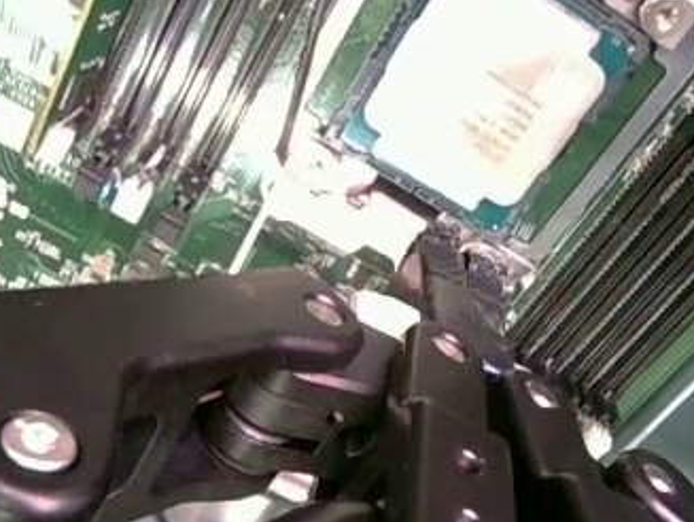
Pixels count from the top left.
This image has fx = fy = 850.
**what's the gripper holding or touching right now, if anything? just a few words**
seems to be at the processor socket's edge

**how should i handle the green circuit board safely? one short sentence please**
ground yourself first and hold it by the edges, without pressing on the components.

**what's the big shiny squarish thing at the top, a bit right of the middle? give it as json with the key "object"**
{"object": "cpu"}

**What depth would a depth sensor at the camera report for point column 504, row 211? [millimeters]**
About 205 mm.

